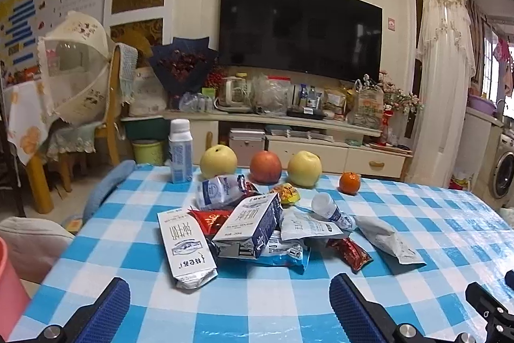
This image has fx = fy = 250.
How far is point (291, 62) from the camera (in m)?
1.49
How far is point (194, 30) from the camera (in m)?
1.41
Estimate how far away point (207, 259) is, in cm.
29.7
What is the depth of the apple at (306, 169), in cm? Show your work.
True size: about 7.6 cm
Opposite edges: (289, 161), (319, 176)
Size in pixels = sqrt((319 - 289)^2 + (176 - 161)^2) = 34 px
Distance from the camera = focal length * true size / size in pixels = 250 * 7.6 / 34 = 55.9 cm
